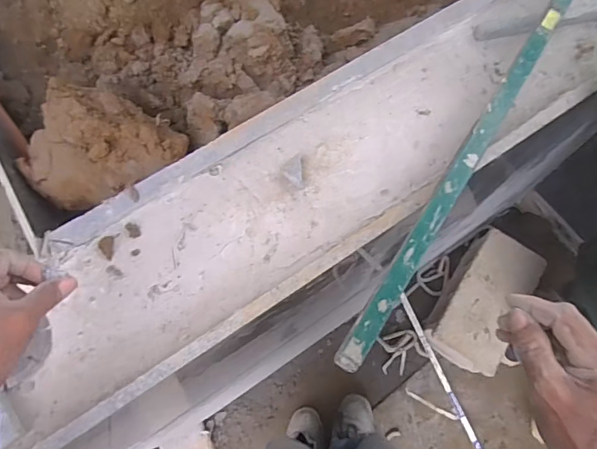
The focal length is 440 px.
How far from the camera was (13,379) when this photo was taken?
19.91 inches

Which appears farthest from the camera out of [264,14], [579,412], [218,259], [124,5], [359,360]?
[124,5]

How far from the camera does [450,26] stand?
25.20 inches

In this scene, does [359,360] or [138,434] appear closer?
[359,360]

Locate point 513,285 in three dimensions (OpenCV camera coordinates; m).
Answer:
(0.621, 0.175, 1.284)

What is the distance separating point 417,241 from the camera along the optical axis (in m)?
0.46

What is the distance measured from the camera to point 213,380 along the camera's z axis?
1362 mm

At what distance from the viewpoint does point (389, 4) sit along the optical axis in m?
0.80

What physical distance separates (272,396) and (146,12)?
1102 millimetres

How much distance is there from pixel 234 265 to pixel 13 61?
1.937 ft

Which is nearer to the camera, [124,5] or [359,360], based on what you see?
[359,360]

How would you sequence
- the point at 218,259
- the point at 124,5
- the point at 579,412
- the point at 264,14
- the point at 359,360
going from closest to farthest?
the point at 579,412 → the point at 359,360 → the point at 218,259 → the point at 264,14 → the point at 124,5

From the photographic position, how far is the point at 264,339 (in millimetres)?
1406

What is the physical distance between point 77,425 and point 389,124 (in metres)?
0.51

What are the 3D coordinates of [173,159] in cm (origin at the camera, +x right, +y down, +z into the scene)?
(-16.6, -8.7, 58.4)

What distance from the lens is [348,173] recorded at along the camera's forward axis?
59.0cm

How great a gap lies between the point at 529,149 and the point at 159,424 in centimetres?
133.8

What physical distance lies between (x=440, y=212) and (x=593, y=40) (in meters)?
0.41

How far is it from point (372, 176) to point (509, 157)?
953 millimetres

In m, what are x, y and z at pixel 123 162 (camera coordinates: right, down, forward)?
(-0.225, -0.081, 0.569)

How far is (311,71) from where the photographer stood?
0.70 m

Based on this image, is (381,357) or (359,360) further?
(381,357)

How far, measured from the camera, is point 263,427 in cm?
135.5
